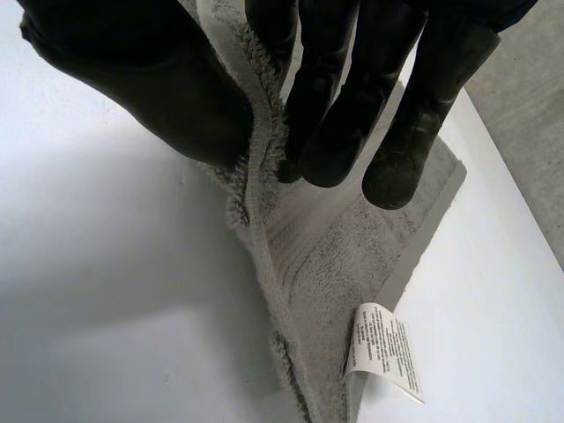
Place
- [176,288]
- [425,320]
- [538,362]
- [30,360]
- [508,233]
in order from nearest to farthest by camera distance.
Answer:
[30,360] < [176,288] < [425,320] < [538,362] < [508,233]

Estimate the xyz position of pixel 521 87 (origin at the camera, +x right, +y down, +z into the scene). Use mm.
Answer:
(417, -208, 591)

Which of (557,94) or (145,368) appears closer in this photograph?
(145,368)

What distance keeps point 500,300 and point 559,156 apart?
13.75 inches

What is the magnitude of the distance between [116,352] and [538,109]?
2.297 ft

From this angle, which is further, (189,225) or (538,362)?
(538,362)

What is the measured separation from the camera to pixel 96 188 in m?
0.148

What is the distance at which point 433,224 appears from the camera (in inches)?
13.11

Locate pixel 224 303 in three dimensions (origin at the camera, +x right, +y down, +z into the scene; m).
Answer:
(-0.025, 0.044, 0.161)

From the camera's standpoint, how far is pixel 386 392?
8.05 inches

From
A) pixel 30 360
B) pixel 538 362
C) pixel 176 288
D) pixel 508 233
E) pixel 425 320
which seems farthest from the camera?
pixel 508 233

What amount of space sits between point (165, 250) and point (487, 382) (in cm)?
27.3

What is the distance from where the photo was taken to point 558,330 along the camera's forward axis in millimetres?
423

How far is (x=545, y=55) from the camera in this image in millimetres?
565

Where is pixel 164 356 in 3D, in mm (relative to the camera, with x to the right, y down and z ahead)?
(-45, 58, 136)

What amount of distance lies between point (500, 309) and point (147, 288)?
13.63 inches

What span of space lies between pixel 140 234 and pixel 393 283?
177 mm

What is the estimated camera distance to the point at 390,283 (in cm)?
24.6

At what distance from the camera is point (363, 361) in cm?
18.6

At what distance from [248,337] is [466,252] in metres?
0.281

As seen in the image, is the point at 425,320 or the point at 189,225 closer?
the point at 189,225

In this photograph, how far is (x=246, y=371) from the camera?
0.505 ft

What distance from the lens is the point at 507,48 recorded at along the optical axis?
60.7 cm
